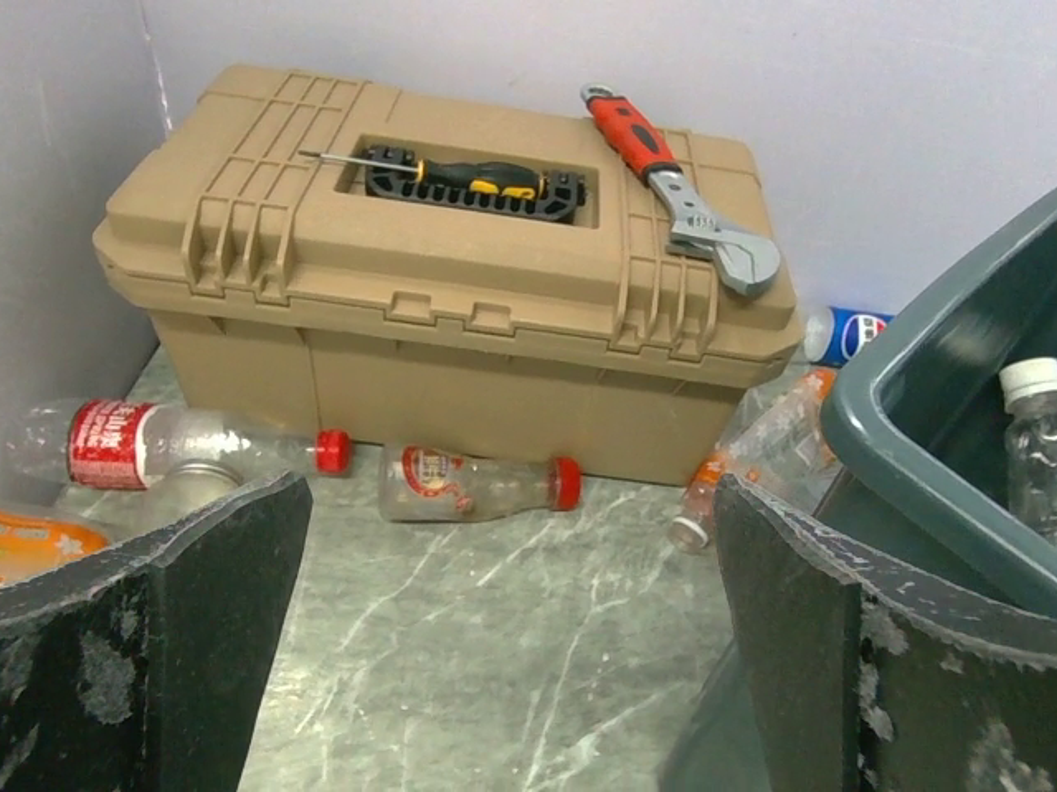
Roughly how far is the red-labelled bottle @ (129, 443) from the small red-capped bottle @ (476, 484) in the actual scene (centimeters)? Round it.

24 centimetres

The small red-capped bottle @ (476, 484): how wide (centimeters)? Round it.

5 centimetres

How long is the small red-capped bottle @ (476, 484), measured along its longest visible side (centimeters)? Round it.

15 centimetres

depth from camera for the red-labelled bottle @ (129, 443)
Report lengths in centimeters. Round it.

49 centimetres

